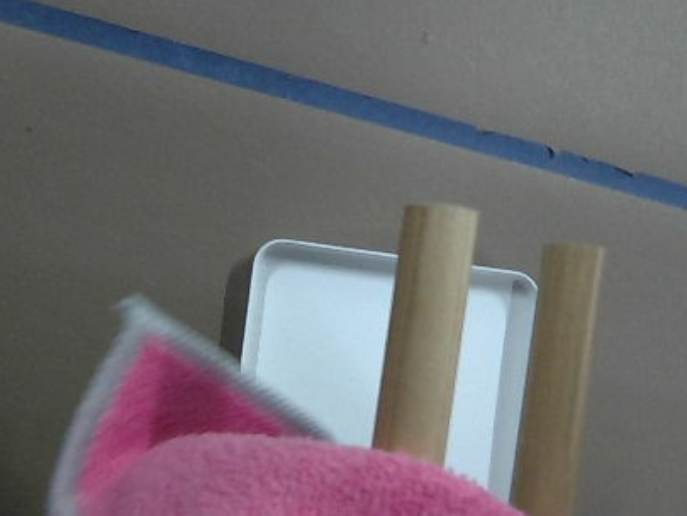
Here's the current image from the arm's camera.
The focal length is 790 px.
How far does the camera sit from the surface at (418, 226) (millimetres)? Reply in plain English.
Close to 165 mm.

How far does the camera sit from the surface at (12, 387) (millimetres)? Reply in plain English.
Close to 266 mm.

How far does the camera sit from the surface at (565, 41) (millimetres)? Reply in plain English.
Close to 324 mm.

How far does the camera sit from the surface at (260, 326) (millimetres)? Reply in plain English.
Close to 285 mm.

